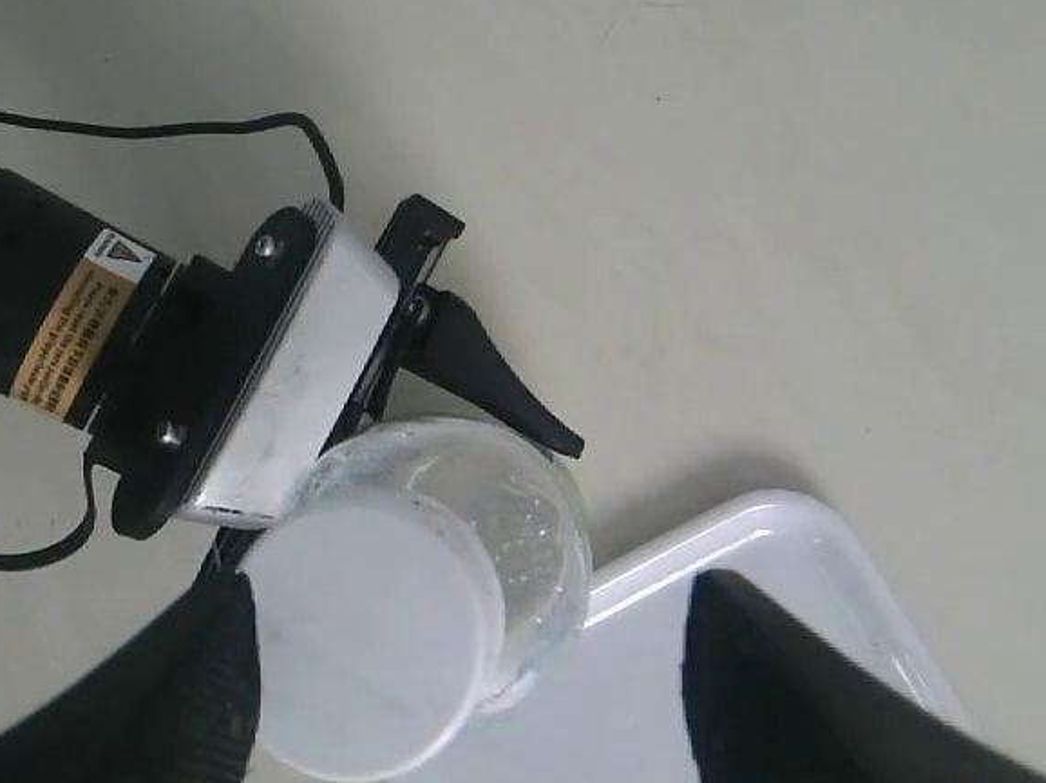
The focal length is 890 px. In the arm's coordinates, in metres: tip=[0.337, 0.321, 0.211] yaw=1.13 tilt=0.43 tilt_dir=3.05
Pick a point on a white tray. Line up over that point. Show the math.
White tray: pixel (581, 773)
Where the gripper would land: (477, 639)
Gap right in the image ≈ 0.015 m
Gap up in the image ≈ -0.098 m
Image right, in the arm's axes = (cos(yaw), sin(yaw)) = (cos(1.13), sin(1.13)) = (0.427, 0.904)
Image up, in the arm's axes = (-sin(yaw), cos(yaw)) = (-0.904, 0.427)
Move = gap right · image right + gap up · image up = 0.015 · (0.427, 0.904) + (-0.098) · (-0.904, 0.427) = (0.095, -0.028) m
New position = tip + move = (0.337, 0.321) + (0.095, -0.028) = (0.432, 0.293) m
Length of the move = √(0.095² + (-0.028)²) = 0.099 m
Lined up before moving (within 0.02 m)? 0.099 ≥ 0.02, so no
